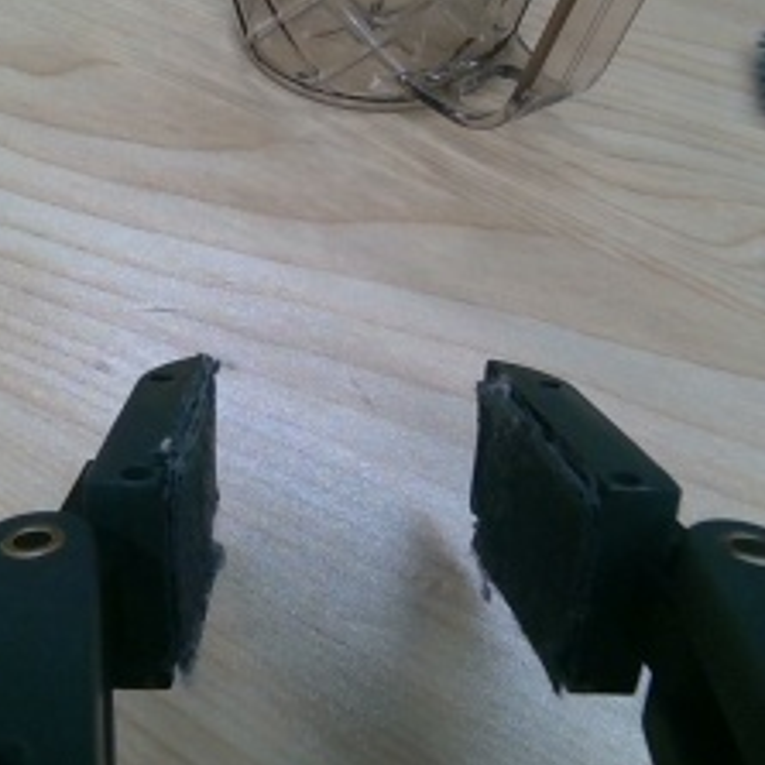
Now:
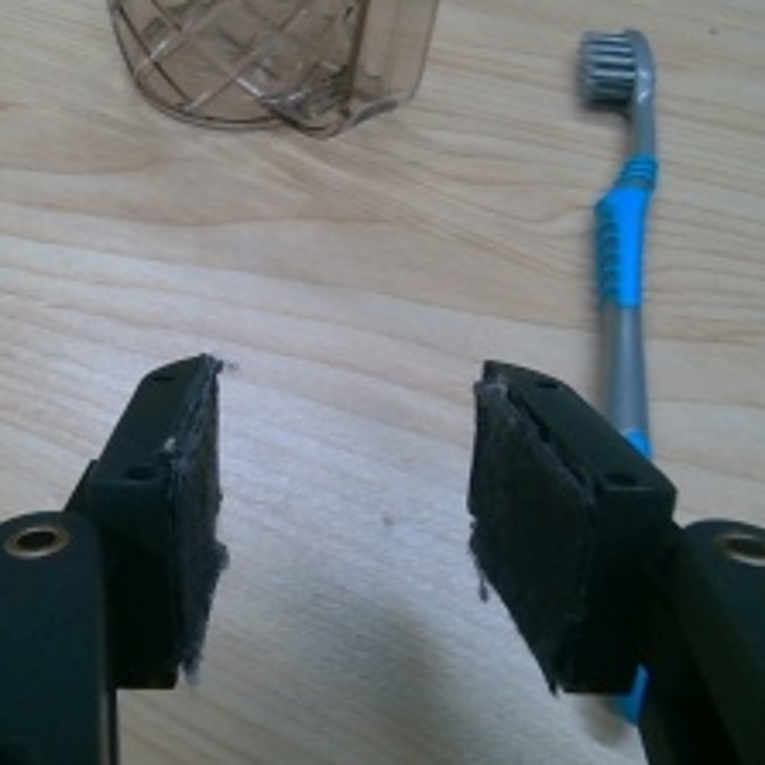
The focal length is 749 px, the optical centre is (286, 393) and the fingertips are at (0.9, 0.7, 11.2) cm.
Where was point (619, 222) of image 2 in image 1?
out of view
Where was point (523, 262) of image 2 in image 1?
[709, 294]
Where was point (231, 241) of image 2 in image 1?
[365, 245]
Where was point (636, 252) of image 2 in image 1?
out of view
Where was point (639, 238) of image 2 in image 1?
out of view
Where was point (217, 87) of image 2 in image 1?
[353, 58]
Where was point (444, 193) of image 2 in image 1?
[611, 204]
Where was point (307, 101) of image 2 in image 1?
[455, 82]
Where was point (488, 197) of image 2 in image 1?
[662, 211]
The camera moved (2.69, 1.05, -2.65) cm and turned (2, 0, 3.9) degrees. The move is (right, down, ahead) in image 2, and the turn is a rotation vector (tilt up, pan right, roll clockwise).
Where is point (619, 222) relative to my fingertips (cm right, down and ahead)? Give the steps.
Match in image 1: out of view, so can't triangulate
Estimated depth: about 16.3 cm
Right of the camera = (x - centre x) * depth / focal length = (619 - 286) * 16.3 / 749 = 7.2 cm
Down from the camera = (y - centre y) * depth / focal length = (222 - 393) * 16.3 / 749 = -3.7 cm
Offset = (right, down, depth) - fingertips = (7.2, -3.7, 16.3) - (0.9, 0.7, 11.2) = (6.3, -4.4, 5.1) cm
Would closing now pinch that exact spot? no
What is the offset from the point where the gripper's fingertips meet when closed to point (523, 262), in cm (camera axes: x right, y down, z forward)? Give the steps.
Match in image 1: (709, 294)
Lens distortion: small
With the camera's turn undone = (709, 294) rotated by (-2, 0, -3.9) degrees = (700, 292)
Parallax in x = 700 - 523 = 177 px
Pixels from centre = 700 - 286 = 414 px
Depth = (focal length * move right - pixels from centre * move ahead) / parallax = (749 * 2.69 - 414 * (-2.65)) / 177 = (2014.81 - (-1097.1)) / 177 = 3111.91 / 177 = 17.6 cm
Right of the camera = (x - centre x) * depth / focal length = (523 - 286) * 17.6 / 749 = 5.6 cm
Down from the camera = (y - centre y) * depth / focal length = (262 - 393) * 17.6 / 749 = -3.1 cm
Offset = (right, down, depth) - fingertips = (5.6, -3.1, 17.6) - (0.9, 0.7, 11.2) = (4.7, -3.8, 6.4) cm
Would closing now pinch that exact spot? no
